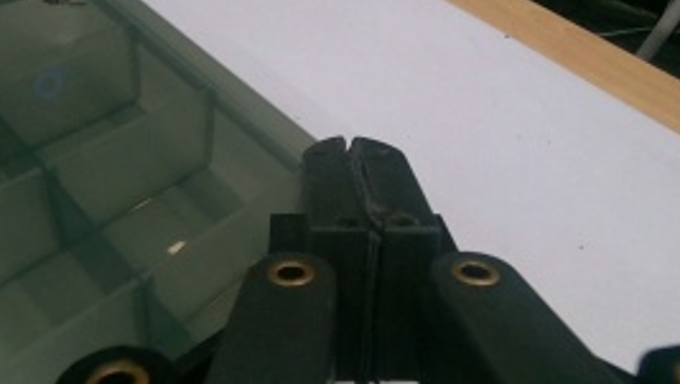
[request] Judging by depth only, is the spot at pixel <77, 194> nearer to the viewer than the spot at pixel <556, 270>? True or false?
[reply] true
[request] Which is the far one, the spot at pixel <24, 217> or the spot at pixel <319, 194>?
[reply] the spot at pixel <24, 217>
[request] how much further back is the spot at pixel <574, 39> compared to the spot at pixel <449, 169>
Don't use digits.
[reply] fourteen centimetres
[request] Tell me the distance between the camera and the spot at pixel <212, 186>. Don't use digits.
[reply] twenty-two centimetres
